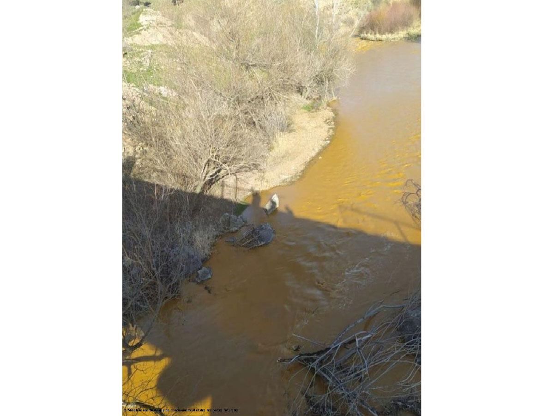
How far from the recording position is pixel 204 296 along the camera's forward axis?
7277 mm

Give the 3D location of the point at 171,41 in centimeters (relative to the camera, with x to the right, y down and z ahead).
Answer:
(-365, -572, 1262)

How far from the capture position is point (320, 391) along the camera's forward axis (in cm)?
510

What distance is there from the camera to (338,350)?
538 cm

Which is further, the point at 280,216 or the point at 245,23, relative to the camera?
the point at 245,23

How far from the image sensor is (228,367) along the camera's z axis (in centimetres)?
569

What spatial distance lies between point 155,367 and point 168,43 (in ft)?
36.0

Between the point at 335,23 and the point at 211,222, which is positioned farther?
the point at 335,23

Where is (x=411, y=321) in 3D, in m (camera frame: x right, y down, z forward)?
(1.96, 1.65, 5.33)

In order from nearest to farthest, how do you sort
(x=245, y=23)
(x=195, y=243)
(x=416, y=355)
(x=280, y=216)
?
(x=416, y=355) → (x=195, y=243) → (x=280, y=216) → (x=245, y=23)

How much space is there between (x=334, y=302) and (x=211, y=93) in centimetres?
727

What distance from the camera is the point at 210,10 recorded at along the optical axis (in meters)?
12.1

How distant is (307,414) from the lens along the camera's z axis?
189 inches

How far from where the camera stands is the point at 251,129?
12352mm

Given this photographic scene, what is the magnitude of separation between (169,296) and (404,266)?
15.3 feet

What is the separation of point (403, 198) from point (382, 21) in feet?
55.9

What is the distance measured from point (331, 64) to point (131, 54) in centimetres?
775

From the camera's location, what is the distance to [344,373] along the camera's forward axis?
4.97 meters

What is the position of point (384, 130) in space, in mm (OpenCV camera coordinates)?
(3834, -2779, 13070)

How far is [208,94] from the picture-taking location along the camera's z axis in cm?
1049

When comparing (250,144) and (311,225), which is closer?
(311,225)

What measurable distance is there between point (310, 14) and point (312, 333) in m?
13.6

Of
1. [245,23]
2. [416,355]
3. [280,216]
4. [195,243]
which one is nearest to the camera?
[416,355]
